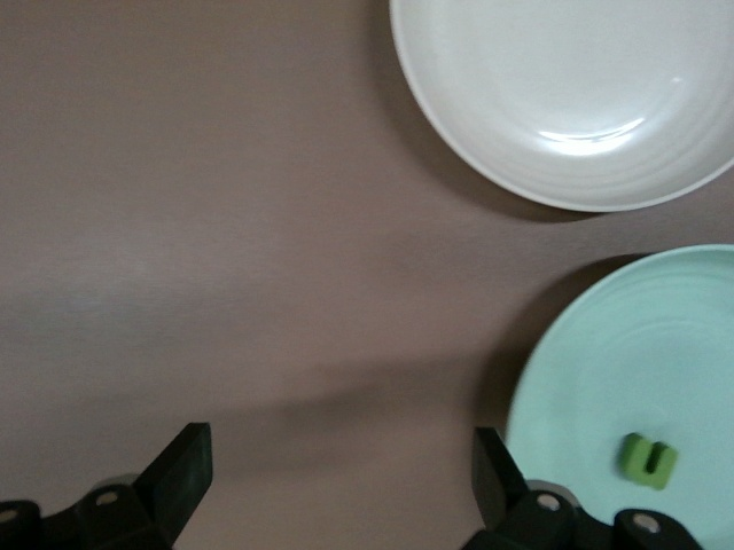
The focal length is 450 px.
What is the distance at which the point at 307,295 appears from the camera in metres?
0.232

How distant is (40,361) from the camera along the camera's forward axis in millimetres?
231

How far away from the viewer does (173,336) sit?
23.1cm

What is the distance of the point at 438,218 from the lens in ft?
0.758

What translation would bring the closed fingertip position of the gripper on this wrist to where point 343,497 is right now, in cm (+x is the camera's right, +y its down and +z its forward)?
(-0.4, 5.4, 7.2)

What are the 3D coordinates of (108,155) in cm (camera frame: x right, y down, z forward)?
(-13.5, -6.4, 22.8)

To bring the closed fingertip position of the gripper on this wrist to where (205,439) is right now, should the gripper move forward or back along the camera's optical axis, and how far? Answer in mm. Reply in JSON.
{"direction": "back", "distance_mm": 19}

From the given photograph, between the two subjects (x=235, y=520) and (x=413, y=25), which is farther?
(x=235, y=520)

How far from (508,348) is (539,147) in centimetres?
10.5

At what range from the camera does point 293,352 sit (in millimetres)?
233

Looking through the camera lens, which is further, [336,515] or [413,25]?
[336,515]

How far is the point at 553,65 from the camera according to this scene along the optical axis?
225 mm

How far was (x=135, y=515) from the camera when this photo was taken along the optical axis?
0.096 m

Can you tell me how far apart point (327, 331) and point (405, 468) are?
8.4 centimetres

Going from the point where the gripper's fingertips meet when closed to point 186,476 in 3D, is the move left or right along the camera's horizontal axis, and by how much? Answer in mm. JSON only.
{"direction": "left", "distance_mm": 44}

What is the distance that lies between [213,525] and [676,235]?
290mm

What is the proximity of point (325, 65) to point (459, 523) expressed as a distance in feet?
0.825

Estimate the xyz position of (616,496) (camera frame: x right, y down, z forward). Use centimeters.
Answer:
(12.9, 11.4, 23.2)

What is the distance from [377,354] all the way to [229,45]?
0.581 feet

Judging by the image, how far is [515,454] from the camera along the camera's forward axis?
0.221m

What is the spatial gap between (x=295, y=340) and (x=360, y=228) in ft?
0.222

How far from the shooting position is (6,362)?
23.1 cm

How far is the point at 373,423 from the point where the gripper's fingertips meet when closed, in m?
0.073

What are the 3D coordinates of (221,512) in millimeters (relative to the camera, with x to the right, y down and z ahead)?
(-79, 124, 235)

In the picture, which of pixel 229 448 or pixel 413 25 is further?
pixel 229 448
